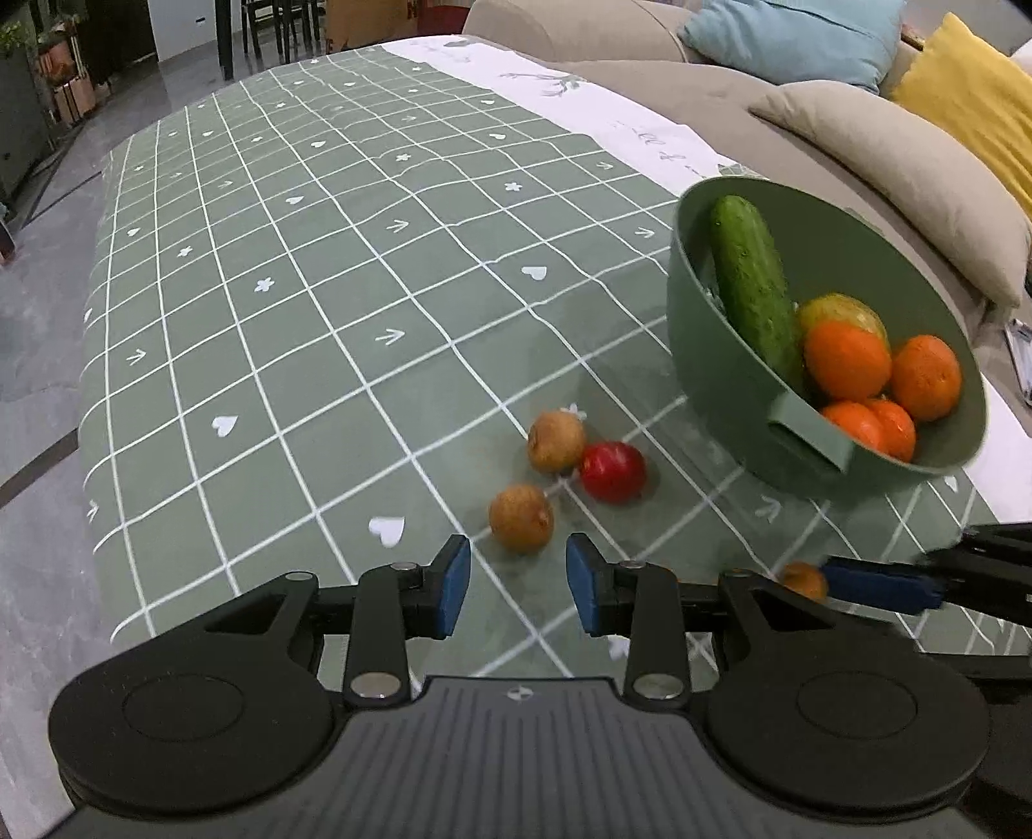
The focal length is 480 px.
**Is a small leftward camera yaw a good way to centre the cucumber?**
no

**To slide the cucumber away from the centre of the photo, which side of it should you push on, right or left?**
left

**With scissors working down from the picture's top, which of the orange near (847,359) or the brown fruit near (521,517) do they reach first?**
the orange

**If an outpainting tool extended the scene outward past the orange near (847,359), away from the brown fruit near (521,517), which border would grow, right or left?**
right

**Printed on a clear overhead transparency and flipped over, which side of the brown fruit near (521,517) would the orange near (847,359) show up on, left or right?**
left

